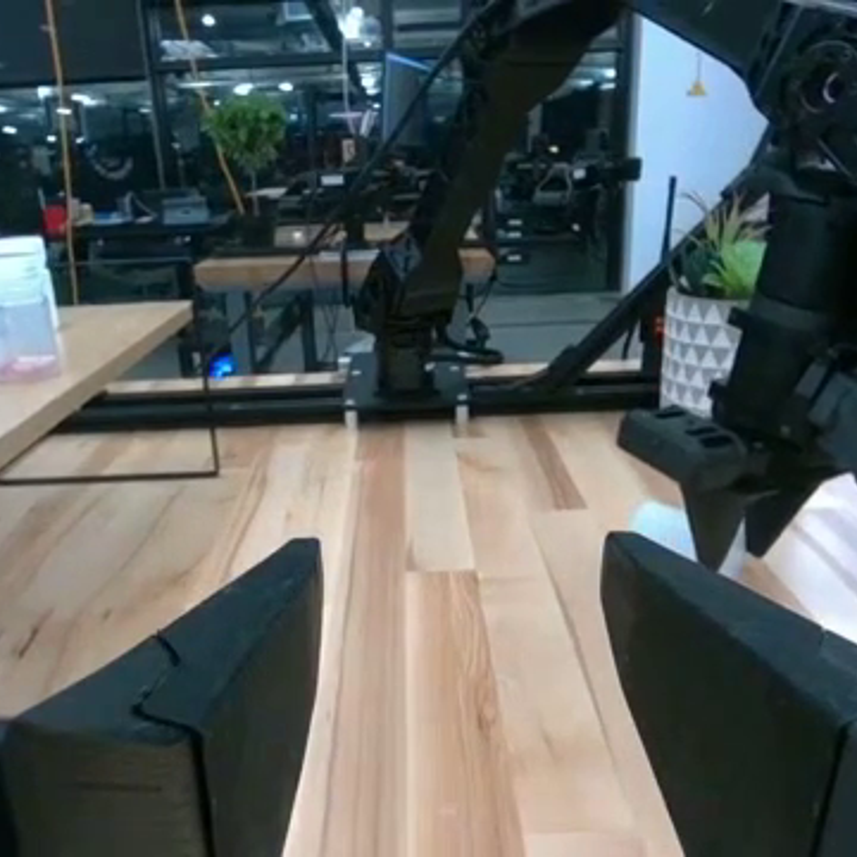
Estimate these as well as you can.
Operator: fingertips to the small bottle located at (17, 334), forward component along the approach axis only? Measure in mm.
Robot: Approximately 296 millimetres.
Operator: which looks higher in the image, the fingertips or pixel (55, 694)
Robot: The fingertips are higher in the image.
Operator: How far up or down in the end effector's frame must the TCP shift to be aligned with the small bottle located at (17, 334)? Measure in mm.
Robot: You'd move 30 millimetres down.
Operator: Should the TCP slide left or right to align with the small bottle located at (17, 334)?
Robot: Should be left.
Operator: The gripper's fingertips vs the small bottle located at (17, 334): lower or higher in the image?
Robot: In the image, the gripper's fingertips appear lower than the small bottle located at (17, 334).
